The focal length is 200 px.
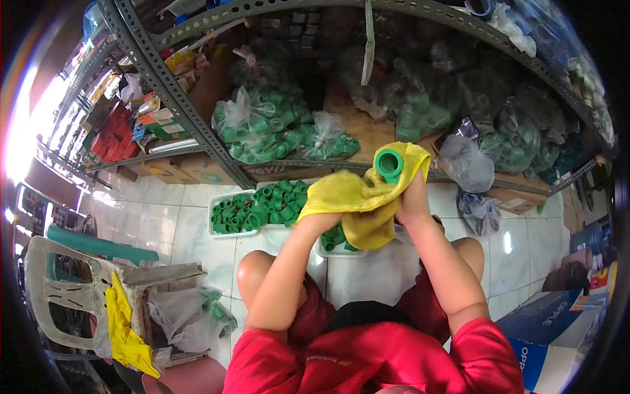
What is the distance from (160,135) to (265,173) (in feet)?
1.582

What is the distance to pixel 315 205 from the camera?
0.329 meters

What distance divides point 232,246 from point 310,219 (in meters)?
0.673

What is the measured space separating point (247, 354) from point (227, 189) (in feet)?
2.977

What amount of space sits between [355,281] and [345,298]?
78 millimetres

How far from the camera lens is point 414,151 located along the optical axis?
0.984ft

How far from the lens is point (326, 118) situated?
0.564 meters

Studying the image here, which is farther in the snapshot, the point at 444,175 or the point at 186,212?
the point at 186,212

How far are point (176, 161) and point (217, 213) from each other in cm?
32.2

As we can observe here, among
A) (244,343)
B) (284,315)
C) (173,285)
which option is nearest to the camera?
(244,343)

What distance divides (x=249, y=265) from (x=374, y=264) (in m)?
0.543

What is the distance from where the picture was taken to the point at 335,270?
0.783 m

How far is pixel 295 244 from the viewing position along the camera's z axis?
31.9 cm

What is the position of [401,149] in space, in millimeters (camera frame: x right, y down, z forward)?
(145, -92, 323)

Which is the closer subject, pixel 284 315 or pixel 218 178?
pixel 284 315

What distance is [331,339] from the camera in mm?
319

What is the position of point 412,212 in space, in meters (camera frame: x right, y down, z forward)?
(0.159, 0.017, 0.314)

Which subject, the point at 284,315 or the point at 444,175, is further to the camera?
the point at 444,175

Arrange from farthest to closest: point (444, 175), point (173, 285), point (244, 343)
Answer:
point (173, 285) → point (444, 175) → point (244, 343)

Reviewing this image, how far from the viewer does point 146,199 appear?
1.003m

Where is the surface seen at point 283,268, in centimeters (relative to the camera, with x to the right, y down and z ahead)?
(-5.6, 10.8, 31.6)

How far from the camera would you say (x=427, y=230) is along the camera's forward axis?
299 mm

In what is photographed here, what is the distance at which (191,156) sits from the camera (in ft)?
2.289
